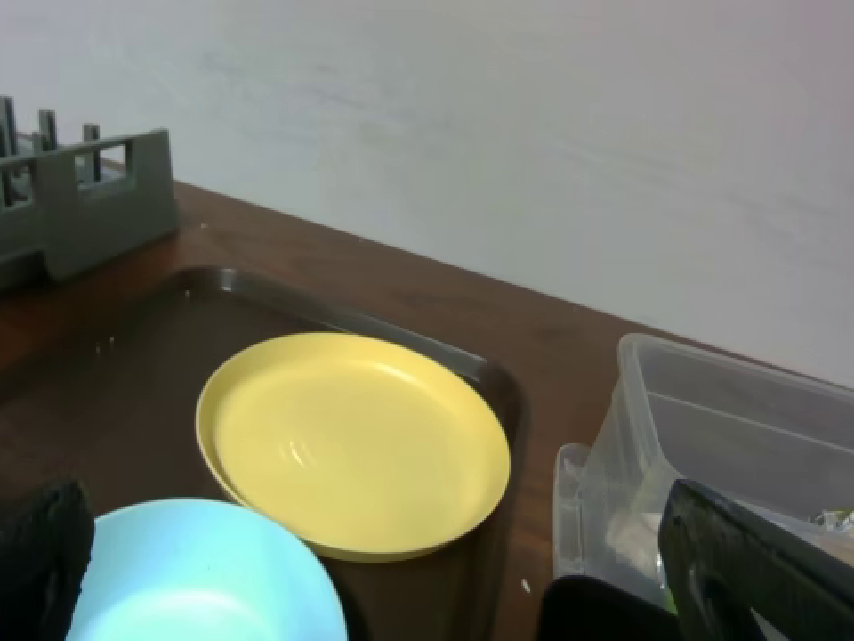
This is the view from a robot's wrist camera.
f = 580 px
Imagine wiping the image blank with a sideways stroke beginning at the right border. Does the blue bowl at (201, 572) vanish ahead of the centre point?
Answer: no
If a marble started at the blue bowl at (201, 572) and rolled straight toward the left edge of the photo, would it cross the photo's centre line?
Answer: no
